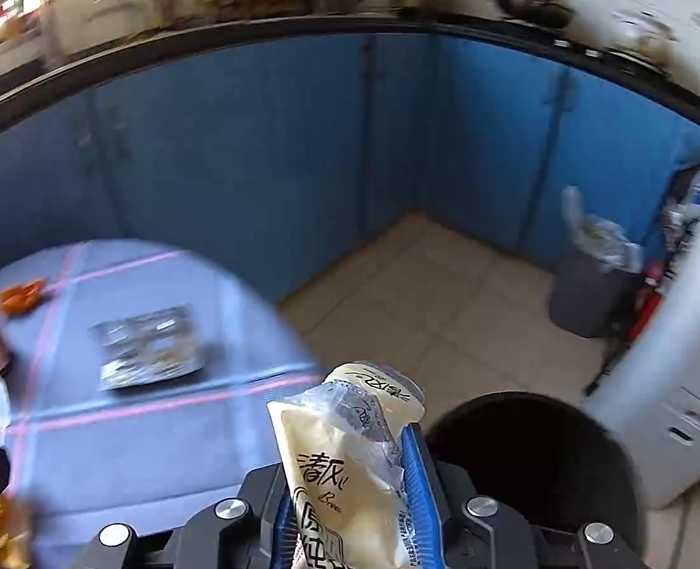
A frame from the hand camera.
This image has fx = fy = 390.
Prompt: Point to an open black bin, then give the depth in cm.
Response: (533, 464), 34.3 cm

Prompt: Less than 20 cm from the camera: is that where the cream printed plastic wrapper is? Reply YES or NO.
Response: YES

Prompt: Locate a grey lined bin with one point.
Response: (591, 286)

